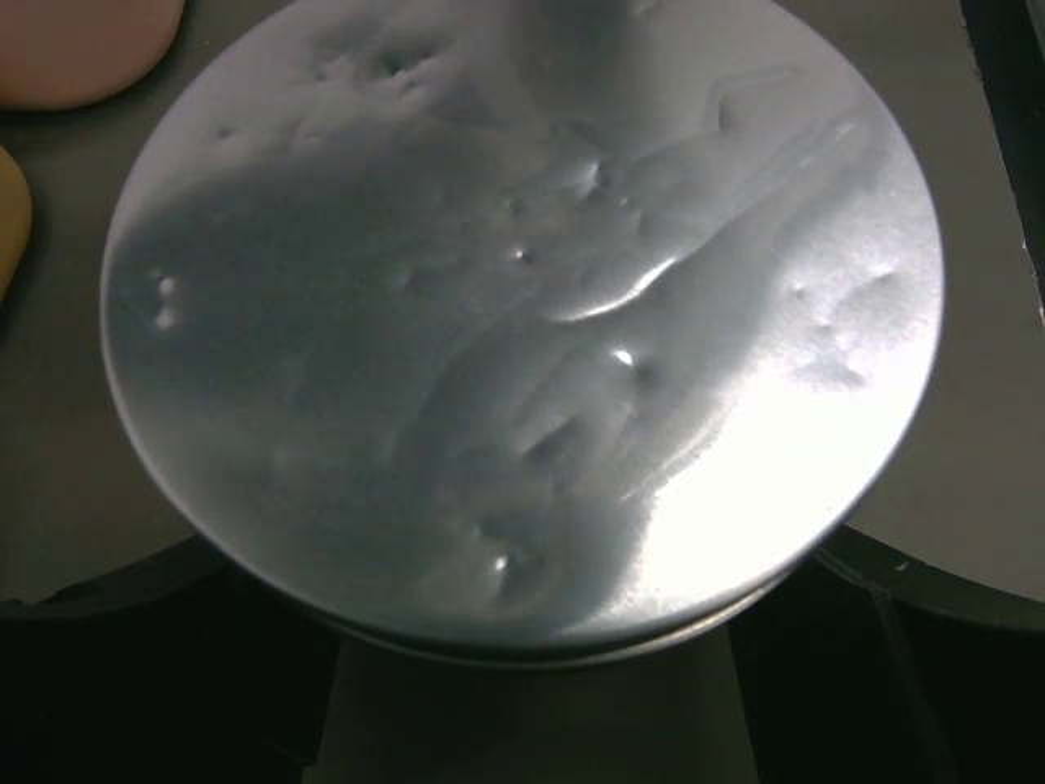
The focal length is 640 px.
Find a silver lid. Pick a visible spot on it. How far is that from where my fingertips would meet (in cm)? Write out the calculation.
Where the fingertips would meet: pixel (534, 475), depth ≈ 14.9 cm
Silver lid: pixel (520, 314), depth ≈ 6.2 cm
Ahead = object depth - fingertip depth = 6.2 - 14.9 = -8.7 cm
Right of the fingertips ≈ -0.2 cm
Down from the fingertips ≈ -2.7 cm
Total distance = √(ahead² + right² + down²) = √((-8.7)² + (-0.2)² + (-2.7)²) = 9.1 cm
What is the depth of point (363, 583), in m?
0.056
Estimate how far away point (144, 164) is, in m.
0.068
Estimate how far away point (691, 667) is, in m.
0.140
